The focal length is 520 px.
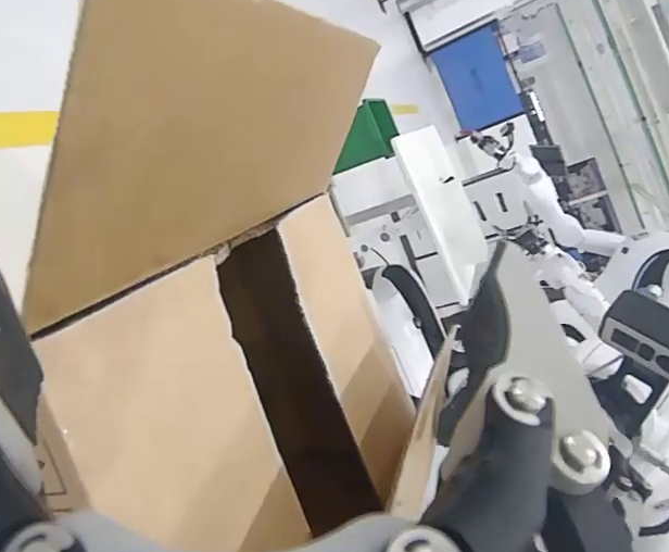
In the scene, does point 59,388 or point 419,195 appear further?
point 419,195

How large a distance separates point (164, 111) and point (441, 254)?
161.1 cm

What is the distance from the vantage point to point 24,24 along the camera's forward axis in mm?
1144

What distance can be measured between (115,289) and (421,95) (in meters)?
5.58

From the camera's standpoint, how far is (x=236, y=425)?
0.771 ft

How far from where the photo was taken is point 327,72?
0.28 meters

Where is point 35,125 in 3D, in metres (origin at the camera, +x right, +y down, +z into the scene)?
(-0.717, -0.362, 1.120)

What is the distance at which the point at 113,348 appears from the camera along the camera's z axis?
0.18 m

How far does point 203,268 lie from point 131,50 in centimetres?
13.2

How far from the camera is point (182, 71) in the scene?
15.2 cm

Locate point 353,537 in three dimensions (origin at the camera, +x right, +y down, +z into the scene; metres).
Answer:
(0.002, 0.032, 0.068)

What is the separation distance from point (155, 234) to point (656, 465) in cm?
42.4

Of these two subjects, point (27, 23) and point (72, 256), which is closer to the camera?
point (72, 256)

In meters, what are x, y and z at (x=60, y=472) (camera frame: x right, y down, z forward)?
(-0.087, 0.064, 0.159)

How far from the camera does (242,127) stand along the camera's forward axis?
0.692ft

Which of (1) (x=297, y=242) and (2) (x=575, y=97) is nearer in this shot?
(1) (x=297, y=242)

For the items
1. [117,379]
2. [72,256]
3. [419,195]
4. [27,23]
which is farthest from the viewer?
[419,195]

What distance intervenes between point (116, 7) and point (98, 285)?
0.10 meters

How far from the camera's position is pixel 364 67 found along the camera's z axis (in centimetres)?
34.3

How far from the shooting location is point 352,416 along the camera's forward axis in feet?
1.10

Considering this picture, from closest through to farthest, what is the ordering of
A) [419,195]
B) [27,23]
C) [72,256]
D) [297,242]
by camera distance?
[72,256] → [297,242] → [27,23] → [419,195]

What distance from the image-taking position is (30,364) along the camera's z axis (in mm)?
99

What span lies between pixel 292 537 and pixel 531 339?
0.19m
